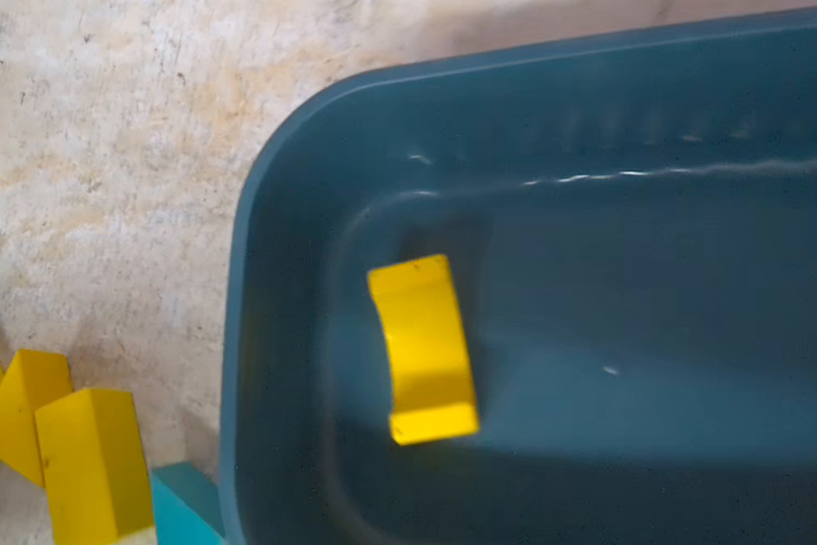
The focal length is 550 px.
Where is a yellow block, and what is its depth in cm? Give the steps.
Pixel: (413, 288)
Opposite edges: (387, 355), (466, 343)
Size in pixels = sqrt((466 - 387)^2 + (355 - 343)^2) = 80 px
True size ≈ 2.6 cm
Distance from the camera = focal length * true size / size in pixels = 550 * 2.6 / 80 = 17.9 cm
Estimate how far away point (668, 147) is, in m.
0.193
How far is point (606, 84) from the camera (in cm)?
16.5
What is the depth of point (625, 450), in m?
0.189
